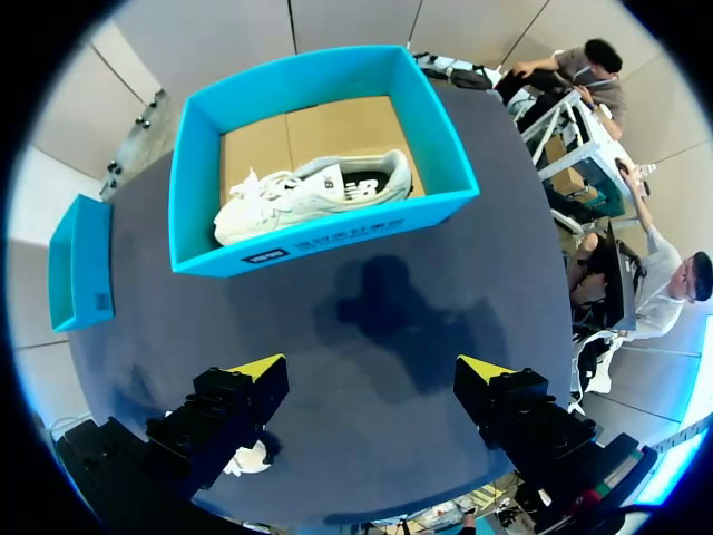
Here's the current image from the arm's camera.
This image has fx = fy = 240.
The real-world distance between the surface at (452, 451) and the surface at (179, 202) is approximately sixty-four centimetres.
The depth of the surface at (552, 136) is eighty-six centimetres.
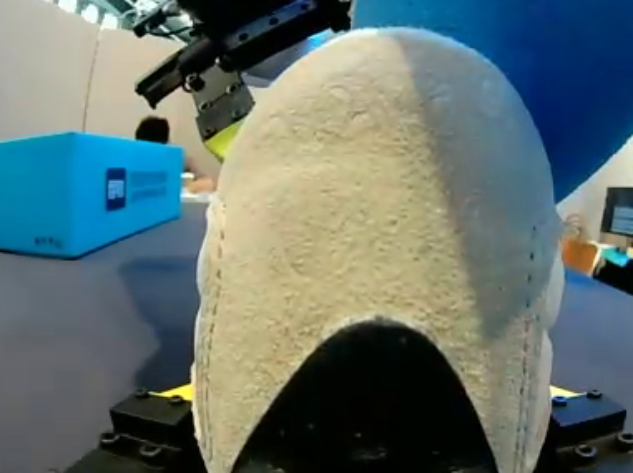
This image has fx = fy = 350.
The real-world distance between the surface at (150, 45) and the surface at (603, 211) is approximately three hundred sixty-six centimetres.
The depth of the surface at (188, 443) is seven centimetres.
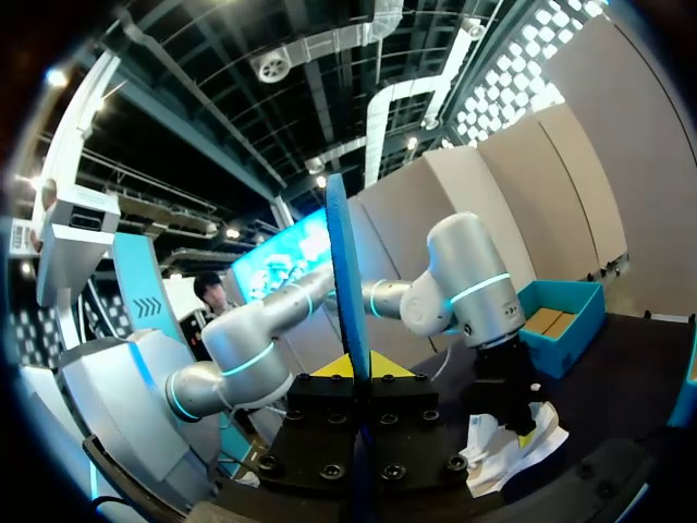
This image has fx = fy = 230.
The real-world distance between the surface at (461, 426) and the surface at (399, 105) is approximately seven hundred fourteen centimetres.
The depth of the surface at (383, 250) is two hundred two centimetres.
